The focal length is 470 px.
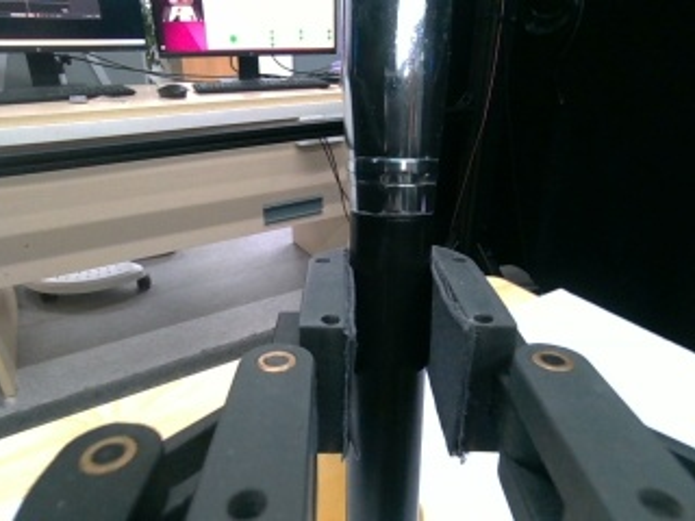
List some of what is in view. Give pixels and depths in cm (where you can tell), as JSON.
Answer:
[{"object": "shaft", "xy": [385, 302]}, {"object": "wooden desk", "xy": [127, 185], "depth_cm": 124.3}]

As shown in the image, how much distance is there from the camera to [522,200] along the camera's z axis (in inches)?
59.41

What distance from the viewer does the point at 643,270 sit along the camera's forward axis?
121.8 cm

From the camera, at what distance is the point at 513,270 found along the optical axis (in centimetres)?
160.3

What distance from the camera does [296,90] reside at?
60.24 inches

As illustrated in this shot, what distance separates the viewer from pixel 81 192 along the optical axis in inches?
46.87

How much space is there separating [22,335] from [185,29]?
114.0 cm

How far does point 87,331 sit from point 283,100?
1.006 m

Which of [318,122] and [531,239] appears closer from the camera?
[318,122]

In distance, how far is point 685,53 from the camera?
1034mm

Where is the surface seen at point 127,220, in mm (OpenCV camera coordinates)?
(-607, -111, 1283)

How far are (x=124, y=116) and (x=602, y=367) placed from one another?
1.113 meters

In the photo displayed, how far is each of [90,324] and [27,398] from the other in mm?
367

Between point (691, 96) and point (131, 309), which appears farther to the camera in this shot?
point (131, 309)

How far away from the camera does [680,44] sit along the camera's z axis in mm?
1038

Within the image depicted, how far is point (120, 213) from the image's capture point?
4.153 ft

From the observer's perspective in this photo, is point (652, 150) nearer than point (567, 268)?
Yes

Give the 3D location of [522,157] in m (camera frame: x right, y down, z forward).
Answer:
(0.538, -0.318, 1.457)
